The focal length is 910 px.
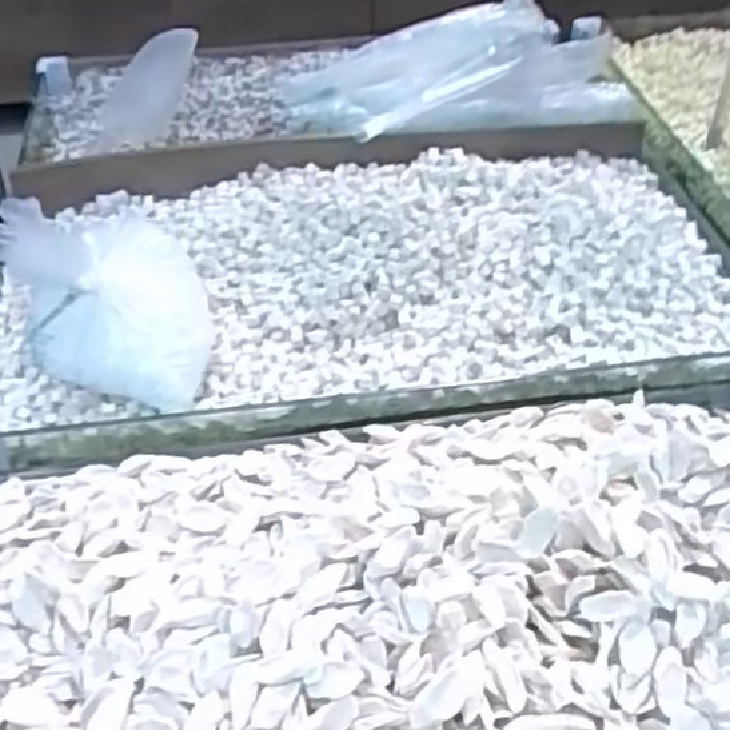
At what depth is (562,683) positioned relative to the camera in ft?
1.82

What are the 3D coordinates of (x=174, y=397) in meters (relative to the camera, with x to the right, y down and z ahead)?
(-0.165, 0.028, 0.786)

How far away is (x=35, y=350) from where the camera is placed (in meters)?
0.83

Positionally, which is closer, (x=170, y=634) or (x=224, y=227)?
(x=170, y=634)

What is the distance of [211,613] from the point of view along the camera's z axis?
0.57m

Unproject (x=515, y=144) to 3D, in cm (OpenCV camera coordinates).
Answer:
(18.0, -26.3, 109.8)

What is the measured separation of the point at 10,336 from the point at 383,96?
510mm

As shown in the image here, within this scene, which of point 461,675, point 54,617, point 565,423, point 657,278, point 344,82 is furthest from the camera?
point 344,82

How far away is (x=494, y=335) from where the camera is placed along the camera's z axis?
0.87 metres

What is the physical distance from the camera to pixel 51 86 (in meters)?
1.29

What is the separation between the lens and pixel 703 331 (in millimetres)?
886

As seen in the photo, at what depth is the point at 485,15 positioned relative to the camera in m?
1.11

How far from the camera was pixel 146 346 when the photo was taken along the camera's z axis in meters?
0.79

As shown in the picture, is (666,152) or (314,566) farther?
(666,152)

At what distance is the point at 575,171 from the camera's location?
103.6cm

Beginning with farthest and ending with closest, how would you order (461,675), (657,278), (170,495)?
(657,278), (170,495), (461,675)

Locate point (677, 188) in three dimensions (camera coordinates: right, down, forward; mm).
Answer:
(365, -206, 1079)

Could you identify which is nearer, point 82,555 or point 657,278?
point 82,555

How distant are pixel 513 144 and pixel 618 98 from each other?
133mm

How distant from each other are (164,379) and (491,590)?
0.35 m

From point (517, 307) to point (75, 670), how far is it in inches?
20.39

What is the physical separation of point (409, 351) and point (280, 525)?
285mm

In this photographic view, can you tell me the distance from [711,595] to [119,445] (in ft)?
1.59
